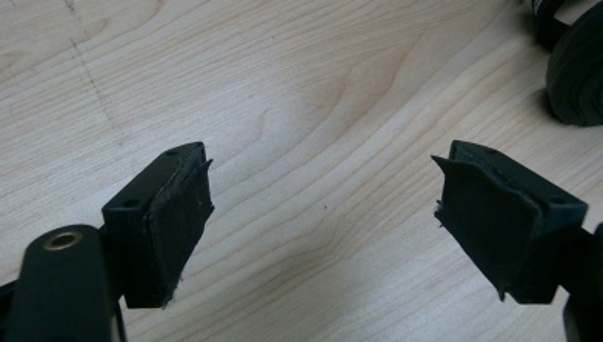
What is the depth value of the surface at (185, 19)? Answer: roughly 194 mm
Compute the depth of the surface at (157, 40) in camera coordinates. Answer: roughly 188 mm
what is distance between the surface at (185, 19) and the surface at (163, 271) Answer: roughly 166 mm
What distance is the surface at (437, 45) from the camera at? Answer: roughly 199 mm
